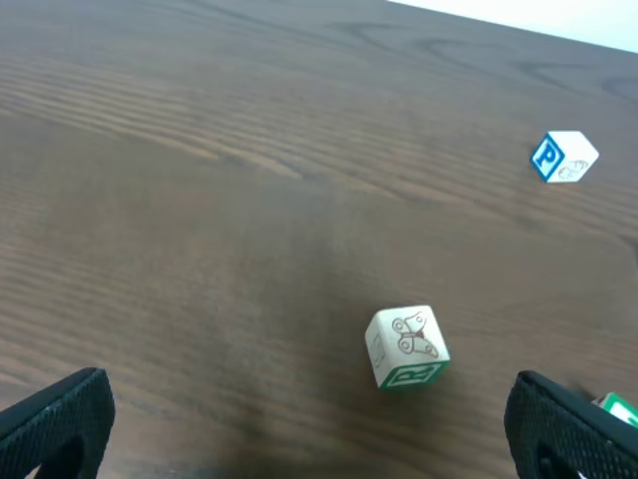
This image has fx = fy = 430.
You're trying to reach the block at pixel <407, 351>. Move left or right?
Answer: Right
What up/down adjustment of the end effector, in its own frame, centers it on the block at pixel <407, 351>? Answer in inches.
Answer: Down: 2.6 inches
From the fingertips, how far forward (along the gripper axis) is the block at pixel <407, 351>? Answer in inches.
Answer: 3.5 inches
